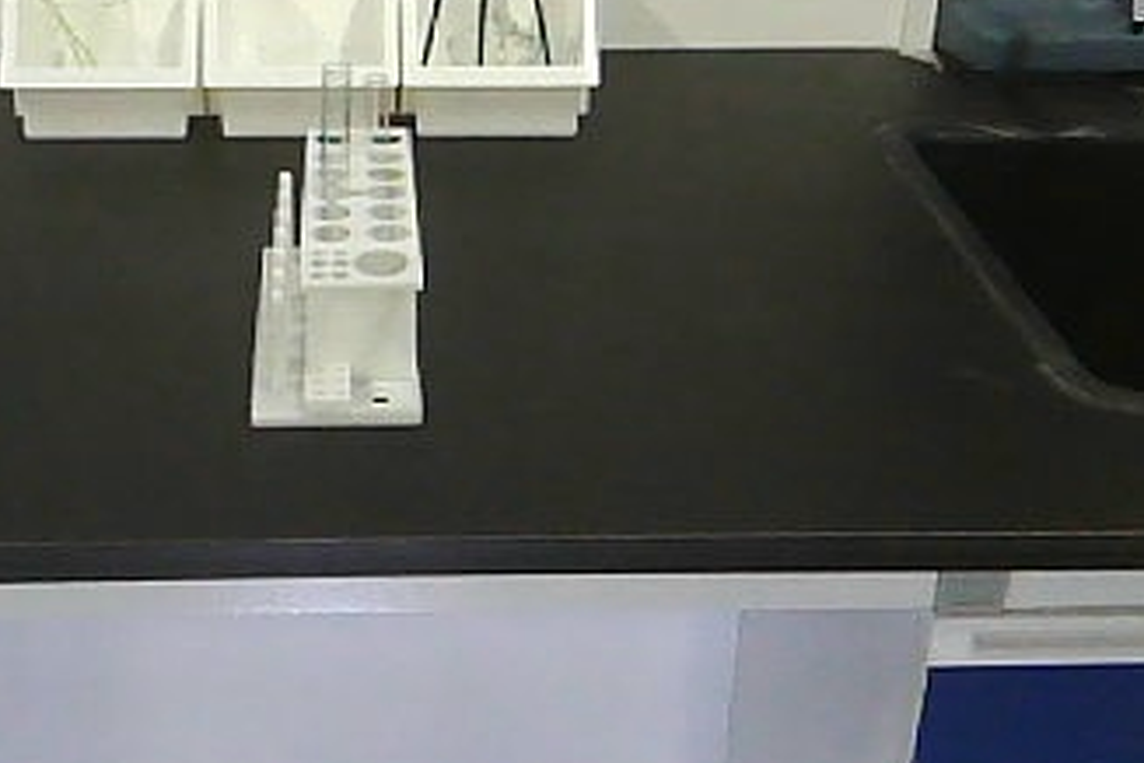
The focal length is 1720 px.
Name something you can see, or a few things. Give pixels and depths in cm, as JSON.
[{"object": "clear glass erlenmeyer flask", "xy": [484, 15], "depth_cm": 146.0}, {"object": "large clear test tube", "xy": [334, 99], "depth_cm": 135.0}, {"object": "yellow green stirring stick", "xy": [64, 22], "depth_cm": 143.5}, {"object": "clear glass beaker", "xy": [96, 5], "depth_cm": 149.7}]
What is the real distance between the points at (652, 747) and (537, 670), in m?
0.13
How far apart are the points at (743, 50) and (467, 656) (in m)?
0.59
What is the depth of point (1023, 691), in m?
0.98
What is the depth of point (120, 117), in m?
1.36
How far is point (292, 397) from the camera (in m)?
1.02
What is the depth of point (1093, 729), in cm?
99.2
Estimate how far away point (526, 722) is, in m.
1.43
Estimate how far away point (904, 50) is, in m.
1.54
